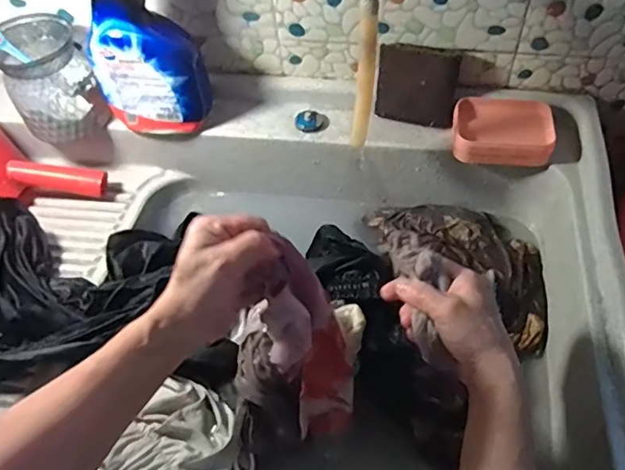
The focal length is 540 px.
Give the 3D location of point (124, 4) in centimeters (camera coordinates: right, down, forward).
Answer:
(-20.1, -25.2, 61.8)

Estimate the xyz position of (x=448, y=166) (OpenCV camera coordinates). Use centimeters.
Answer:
(18.2, -9.0, 69.8)

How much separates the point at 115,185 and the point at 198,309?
0.438 metres

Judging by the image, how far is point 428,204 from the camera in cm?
75.1

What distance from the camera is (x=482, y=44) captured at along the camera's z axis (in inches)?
25.41

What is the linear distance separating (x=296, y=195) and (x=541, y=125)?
13.79 inches

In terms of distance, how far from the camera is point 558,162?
65.3cm

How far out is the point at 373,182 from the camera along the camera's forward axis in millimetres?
746

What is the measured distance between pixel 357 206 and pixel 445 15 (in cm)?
28.3

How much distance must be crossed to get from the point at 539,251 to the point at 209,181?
0.470 meters

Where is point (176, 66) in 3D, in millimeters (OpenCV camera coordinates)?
(-157, -199, 662)

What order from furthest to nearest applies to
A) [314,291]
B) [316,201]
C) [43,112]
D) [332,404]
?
[316,201] > [43,112] > [332,404] > [314,291]

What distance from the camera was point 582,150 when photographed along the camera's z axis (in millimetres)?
643

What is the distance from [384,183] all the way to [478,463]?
42.0cm

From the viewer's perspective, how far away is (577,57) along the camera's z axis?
2.100 feet

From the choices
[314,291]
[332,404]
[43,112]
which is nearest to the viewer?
[314,291]

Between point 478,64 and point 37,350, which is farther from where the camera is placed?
point 478,64

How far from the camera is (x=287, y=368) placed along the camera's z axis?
0.507 meters

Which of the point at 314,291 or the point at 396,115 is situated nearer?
the point at 314,291

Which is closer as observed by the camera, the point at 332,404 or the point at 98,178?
the point at 332,404

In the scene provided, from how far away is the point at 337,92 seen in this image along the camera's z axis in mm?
724

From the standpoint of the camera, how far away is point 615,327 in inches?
19.83

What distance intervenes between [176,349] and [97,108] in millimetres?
445
